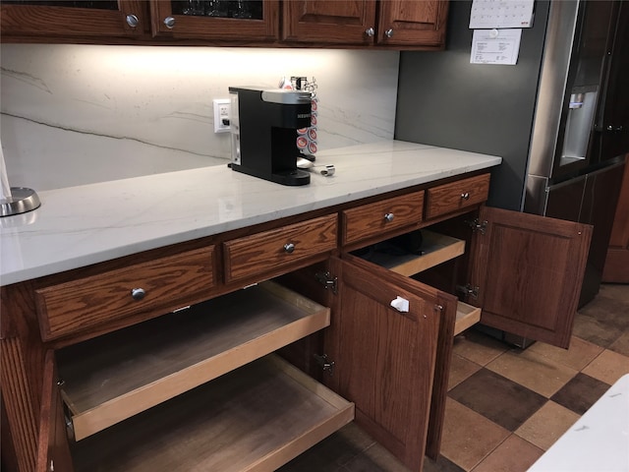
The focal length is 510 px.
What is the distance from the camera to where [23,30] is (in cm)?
116

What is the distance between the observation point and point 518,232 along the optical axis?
6.73 ft

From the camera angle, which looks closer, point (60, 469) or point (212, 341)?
point (60, 469)

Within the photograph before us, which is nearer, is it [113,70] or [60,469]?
[60,469]

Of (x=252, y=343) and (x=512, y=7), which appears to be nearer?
(x=252, y=343)

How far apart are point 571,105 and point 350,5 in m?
0.99

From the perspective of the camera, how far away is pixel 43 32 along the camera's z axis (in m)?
1.19

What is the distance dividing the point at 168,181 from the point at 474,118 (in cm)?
134

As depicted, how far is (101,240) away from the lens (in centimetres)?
115

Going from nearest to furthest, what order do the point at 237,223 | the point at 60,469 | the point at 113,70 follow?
the point at 60,469
the point at 237,223
the point at 113,70

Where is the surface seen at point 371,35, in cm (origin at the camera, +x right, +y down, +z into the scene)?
(21, -74, 189)

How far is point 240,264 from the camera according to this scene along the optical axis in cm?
136

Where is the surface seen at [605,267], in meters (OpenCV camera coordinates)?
(1.72, 0.19, 3.02)

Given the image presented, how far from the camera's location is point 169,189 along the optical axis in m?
1.58

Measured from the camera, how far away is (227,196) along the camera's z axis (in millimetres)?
1521

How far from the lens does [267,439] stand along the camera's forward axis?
5.05ft

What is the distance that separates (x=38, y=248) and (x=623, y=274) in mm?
3084

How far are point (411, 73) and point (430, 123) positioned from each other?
260 mm

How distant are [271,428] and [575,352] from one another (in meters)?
1.53

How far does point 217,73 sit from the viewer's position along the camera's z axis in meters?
1.84

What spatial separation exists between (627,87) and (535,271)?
3.31ft

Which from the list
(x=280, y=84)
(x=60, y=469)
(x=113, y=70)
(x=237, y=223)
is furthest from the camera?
(x=280, y=84)

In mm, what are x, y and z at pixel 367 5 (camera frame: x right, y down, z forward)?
(189, -829, 1844)
